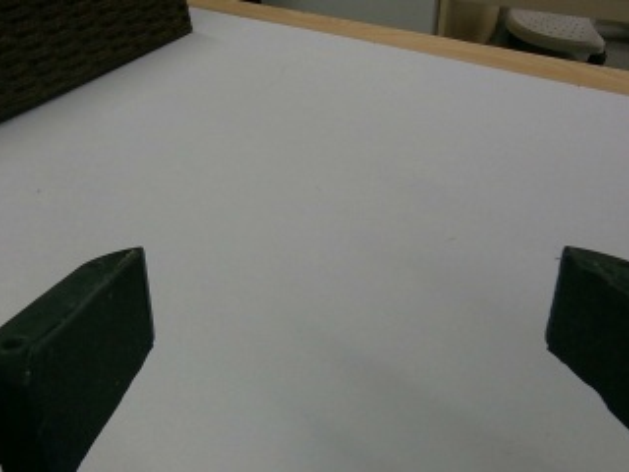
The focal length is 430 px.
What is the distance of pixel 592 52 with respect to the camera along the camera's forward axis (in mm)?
1528

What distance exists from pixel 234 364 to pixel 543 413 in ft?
0.449

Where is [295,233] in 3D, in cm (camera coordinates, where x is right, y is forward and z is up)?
(-1.2, 26.4, 0.2)

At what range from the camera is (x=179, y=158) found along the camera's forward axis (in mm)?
330

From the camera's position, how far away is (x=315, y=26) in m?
0.533

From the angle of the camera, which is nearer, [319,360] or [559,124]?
[319,360]

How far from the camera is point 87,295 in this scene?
70mm

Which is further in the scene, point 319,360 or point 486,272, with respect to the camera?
point 486,272

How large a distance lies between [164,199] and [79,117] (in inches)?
6.59

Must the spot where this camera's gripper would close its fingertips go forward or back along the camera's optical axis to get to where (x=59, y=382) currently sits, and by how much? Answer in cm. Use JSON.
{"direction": "back", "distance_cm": 5.0}

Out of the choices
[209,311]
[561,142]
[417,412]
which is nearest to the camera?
[417,412]

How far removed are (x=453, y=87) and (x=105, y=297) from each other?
367 millimetres

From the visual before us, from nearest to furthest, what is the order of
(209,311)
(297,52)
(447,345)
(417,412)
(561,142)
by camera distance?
(417,412) → (447,345) → (209,311) → (561,142) → (297,52)

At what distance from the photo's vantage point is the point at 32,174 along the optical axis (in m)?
0.331

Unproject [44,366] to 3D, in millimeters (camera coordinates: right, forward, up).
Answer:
(-38, 60, -19)

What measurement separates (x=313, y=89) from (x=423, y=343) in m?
0.267

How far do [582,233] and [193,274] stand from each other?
225 mm

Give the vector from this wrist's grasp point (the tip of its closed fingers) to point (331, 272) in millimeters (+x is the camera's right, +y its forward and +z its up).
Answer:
(2, 128, -14)

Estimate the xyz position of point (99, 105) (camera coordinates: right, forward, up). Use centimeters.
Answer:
(-20.5, 40.3, 12.5)

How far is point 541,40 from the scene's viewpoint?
5.115 feet

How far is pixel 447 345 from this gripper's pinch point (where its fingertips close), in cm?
11.6

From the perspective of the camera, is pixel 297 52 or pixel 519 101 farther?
pixel 297 52

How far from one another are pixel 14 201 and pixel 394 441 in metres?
0.305

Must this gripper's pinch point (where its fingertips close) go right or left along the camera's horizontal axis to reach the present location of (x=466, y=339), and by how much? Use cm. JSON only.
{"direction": "right", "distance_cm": 6.5}

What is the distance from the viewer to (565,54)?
1.608 meters

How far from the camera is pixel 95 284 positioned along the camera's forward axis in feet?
0.242

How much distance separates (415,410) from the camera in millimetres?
183
